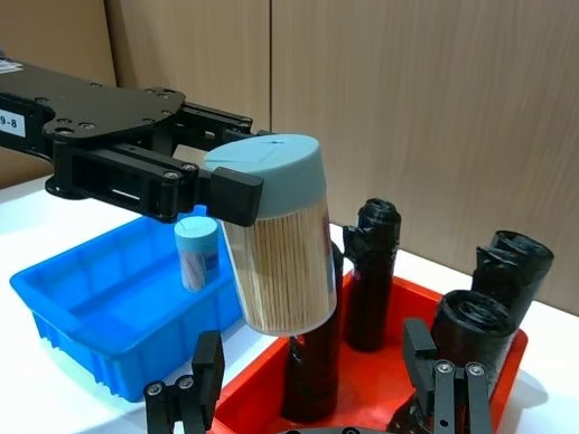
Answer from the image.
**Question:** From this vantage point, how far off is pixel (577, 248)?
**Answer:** Approx. 48.7 cm.

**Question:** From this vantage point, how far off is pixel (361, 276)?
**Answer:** Approx. 42.0 cm.

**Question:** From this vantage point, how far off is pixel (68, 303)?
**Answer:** Approx. 49.7 cm.

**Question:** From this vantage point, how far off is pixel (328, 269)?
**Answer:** Approx. 19.9 cm.

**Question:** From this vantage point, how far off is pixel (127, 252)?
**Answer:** Approx. 54.7 cm.

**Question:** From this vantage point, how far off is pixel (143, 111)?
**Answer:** Approx. 19.1 cm.

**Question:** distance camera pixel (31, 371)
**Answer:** Approx. 43.5 cm.

